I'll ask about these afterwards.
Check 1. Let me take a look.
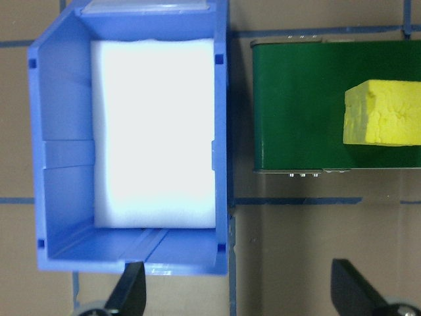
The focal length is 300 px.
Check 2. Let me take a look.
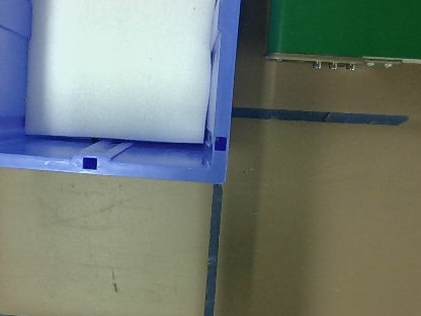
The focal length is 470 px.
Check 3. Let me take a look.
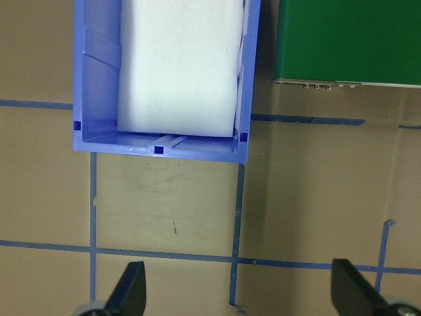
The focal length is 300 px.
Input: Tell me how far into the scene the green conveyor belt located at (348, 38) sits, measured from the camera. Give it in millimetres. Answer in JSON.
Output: {"answer_mm": 379}
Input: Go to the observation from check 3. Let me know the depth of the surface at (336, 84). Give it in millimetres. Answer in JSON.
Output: {"answer_mm": 395}
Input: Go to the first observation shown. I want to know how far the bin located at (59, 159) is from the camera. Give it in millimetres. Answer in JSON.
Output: {"answer_mm": 341}
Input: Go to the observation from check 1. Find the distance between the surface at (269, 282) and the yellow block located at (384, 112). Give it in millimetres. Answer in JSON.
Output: {"answer_mm": 279}
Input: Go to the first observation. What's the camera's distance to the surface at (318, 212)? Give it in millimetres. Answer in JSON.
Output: {"answer_mm": 428}
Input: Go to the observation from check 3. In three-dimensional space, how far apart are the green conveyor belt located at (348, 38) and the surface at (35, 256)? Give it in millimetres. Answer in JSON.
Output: {"answer_mm": 586}
